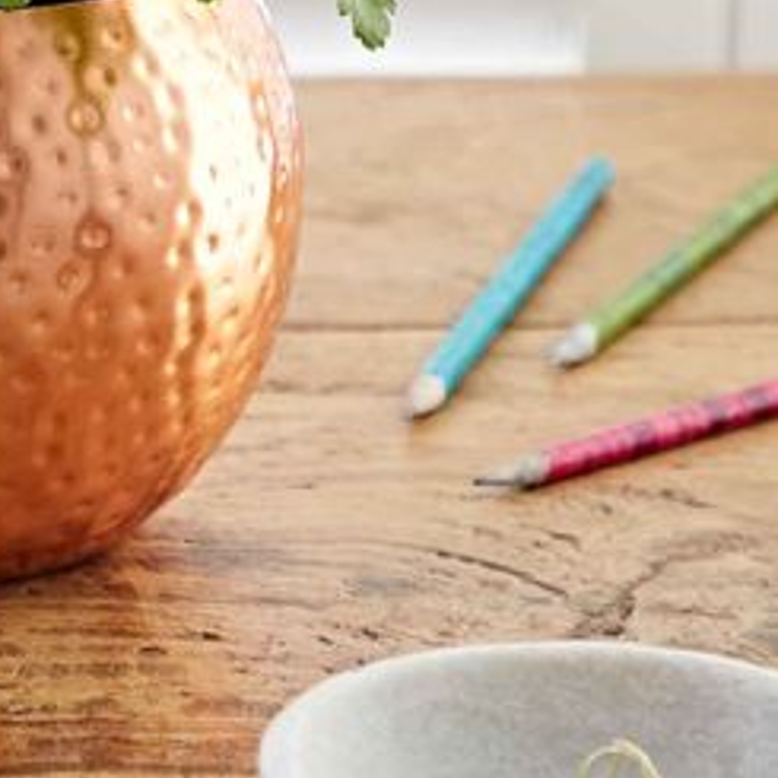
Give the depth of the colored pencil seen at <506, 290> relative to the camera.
109.8 cm
